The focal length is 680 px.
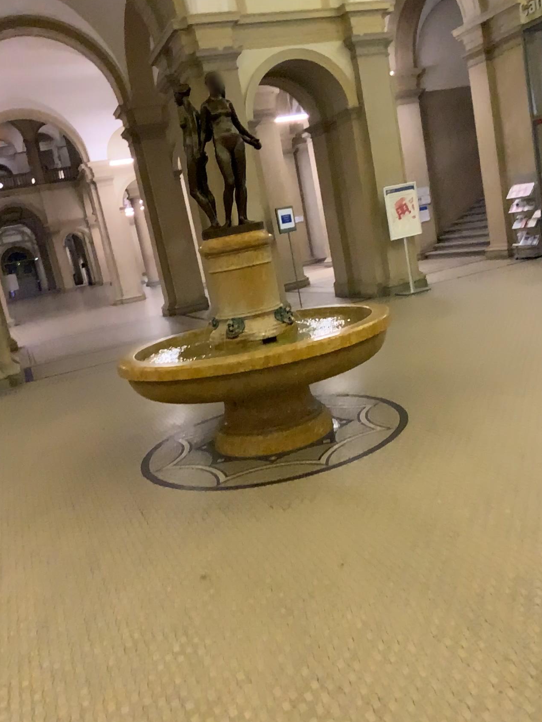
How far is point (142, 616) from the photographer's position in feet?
9.26

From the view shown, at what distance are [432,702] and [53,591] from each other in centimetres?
192

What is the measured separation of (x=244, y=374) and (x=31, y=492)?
1.87 m

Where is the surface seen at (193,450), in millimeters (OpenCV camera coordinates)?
(-547, 638, 4812)

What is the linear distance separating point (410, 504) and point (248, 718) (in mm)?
1551

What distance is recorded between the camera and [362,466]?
4068 mm

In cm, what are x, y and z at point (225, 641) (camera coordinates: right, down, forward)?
(-17, 105, 254)

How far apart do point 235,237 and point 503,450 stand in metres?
2.18

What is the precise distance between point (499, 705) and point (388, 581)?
80cm

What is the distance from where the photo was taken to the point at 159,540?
11.7ft

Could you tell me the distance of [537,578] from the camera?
8.39 feet

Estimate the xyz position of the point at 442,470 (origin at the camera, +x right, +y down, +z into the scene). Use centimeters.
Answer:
(96, 61, 377)

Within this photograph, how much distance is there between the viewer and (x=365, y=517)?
3366mm

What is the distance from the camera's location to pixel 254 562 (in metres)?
3.12

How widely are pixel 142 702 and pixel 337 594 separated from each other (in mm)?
845

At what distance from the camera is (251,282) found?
4.60m

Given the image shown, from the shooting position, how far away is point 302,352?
4063mm

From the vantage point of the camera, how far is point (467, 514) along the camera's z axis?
10.4 ft
